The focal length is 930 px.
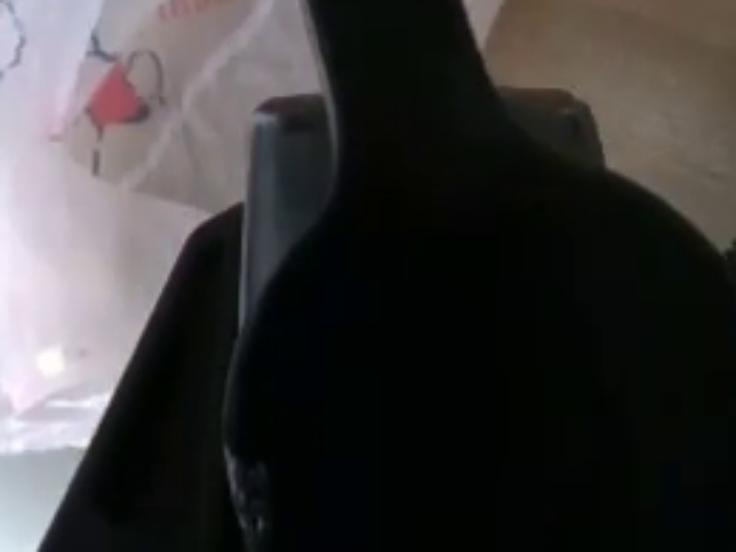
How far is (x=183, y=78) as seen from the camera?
1.430 ft

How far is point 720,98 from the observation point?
0.993ft

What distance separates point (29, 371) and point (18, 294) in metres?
0.037

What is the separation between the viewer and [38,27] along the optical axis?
36.3 centimetres

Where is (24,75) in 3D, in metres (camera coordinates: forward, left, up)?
(0.376, 0.143, 0.083)

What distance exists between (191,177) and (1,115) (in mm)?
90

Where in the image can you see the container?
(490, 433)

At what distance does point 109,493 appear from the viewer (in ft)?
0.270

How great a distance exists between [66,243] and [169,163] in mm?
62

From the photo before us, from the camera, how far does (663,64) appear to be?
1.038ft

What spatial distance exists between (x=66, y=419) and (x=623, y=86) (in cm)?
23.7

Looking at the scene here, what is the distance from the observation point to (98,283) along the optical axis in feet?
1.397

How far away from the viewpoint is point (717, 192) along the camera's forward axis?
29.7 centimetres

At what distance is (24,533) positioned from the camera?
1.648 meters

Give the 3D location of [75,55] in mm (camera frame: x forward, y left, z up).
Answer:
(379, 122, 92)
